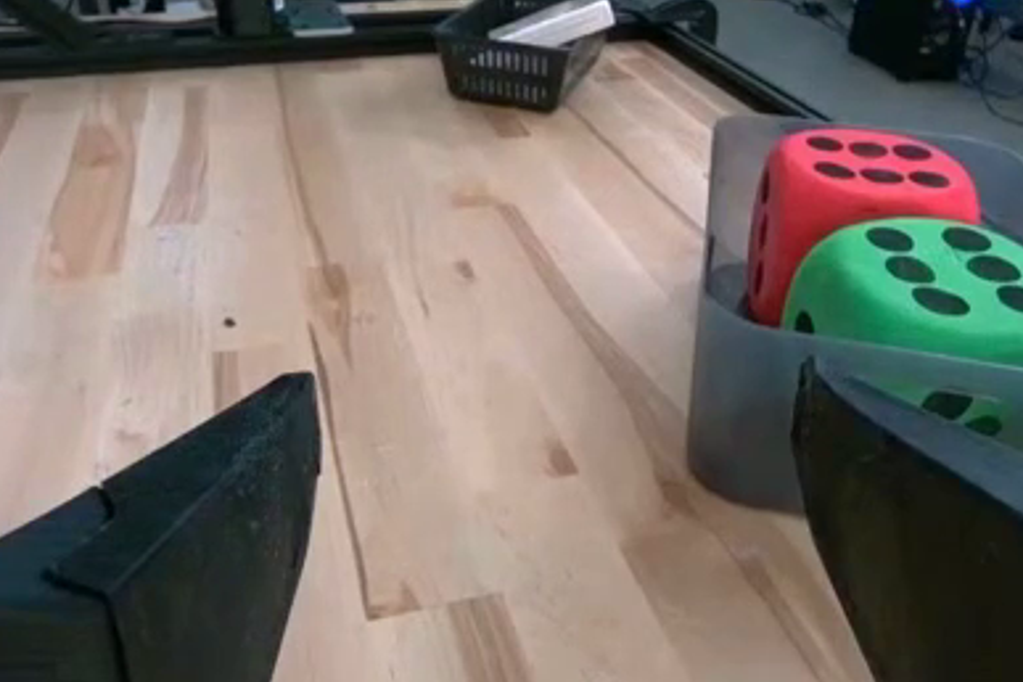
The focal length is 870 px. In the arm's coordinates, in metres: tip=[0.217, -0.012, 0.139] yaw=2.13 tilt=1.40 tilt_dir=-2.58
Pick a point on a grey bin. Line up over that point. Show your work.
Grey bin: at (749, 355)
Going straight down, the gripper lands: below the picture
Error right in the picture ≈ 0.072 m
Error up in the picture ≈ 0.144 m
Picture right, in the arm's axes = (cos(yaw), sin(yaw)) = (cos(2.13), sin(2.13)) = (-0.531, 0.848)
Picture up, in the arm's axes = (-sin(yaw), cos(yaw)) = (-0.848, -0.531)
Move = error right × picture right + error up × picture up = 0.072 × (-0.531, 0.848) + 0.144 × (-0.848, -0.531) = (-0.160, -0.015) m
Goal = tip + move = (0.217, -0.012) + (-0.160, -0.015) = (0.057, -0.027) m
Distance to move = √((-0.160)² + (-0.015)²) = 0.161 m
Lined up already (within 0.02 m)? 0.161 ≥ 0.02, so no
